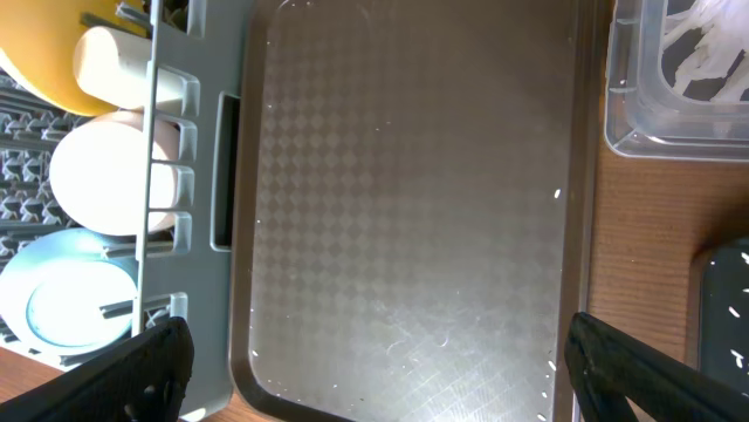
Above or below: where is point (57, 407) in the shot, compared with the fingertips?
Point (57, 407) appears below the fingertips in the shot.
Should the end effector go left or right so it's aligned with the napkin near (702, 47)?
Looks like right.
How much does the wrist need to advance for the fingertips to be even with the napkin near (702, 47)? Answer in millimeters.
Still 166 mm.
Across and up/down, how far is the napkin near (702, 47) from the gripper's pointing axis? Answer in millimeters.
Move the gripper 191 mm right and 66 mm up.
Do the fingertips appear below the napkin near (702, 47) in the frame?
Yes.
